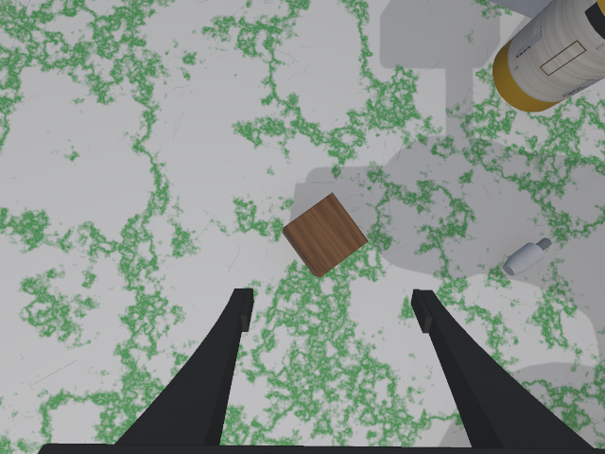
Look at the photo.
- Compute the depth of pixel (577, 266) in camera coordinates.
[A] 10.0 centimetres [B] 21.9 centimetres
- B
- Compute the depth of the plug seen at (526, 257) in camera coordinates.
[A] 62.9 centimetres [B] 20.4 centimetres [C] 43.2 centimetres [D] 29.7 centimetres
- B
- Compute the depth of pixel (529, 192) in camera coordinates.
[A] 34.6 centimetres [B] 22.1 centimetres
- B
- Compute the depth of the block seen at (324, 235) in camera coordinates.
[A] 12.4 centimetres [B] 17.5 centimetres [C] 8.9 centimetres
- B
